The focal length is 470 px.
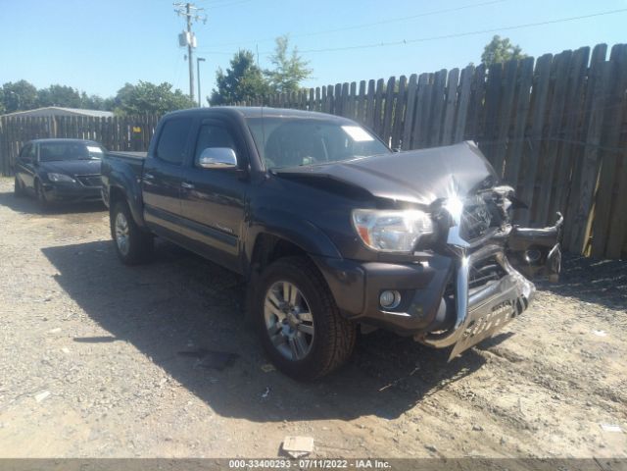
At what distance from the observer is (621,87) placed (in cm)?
543

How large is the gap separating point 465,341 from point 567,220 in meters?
3.80

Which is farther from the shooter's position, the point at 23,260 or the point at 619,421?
the point at 23,260

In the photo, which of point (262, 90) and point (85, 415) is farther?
point (262, 90)

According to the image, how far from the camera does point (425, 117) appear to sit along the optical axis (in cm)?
734

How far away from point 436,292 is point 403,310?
227mm

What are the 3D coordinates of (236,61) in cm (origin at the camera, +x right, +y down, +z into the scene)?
(-668, -1511, 4041)

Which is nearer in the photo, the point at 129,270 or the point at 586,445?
the point at 586,445

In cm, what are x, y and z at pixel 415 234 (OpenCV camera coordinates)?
(64, -1, 289)

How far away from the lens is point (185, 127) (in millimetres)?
5012

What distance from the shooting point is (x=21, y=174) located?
12.2m

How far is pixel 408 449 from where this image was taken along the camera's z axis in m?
2.66

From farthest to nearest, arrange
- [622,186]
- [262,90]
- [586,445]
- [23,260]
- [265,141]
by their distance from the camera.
1. [262,90]
2. [23,260]
3. [622,186]
4. [265,141]
5. [586,445]

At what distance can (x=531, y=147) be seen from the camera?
614 centimetres

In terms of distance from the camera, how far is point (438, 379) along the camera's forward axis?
340cm

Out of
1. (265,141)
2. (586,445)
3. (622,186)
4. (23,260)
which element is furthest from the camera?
(23,260)

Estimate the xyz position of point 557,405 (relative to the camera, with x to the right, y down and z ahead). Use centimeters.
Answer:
(161, 112, 307)

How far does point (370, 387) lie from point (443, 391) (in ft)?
1.66

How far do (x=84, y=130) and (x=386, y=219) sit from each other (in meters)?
16.2

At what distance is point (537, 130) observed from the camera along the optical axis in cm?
607

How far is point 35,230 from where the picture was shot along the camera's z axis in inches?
344

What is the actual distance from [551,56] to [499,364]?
431cm

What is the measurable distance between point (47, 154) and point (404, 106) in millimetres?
8925
